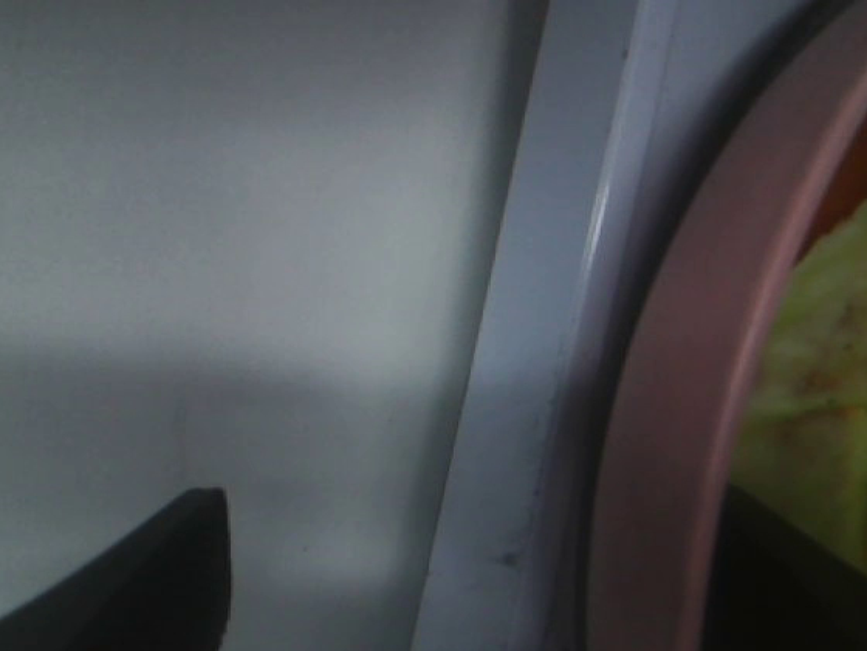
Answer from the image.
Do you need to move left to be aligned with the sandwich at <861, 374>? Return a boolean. False
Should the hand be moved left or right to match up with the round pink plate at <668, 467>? Right
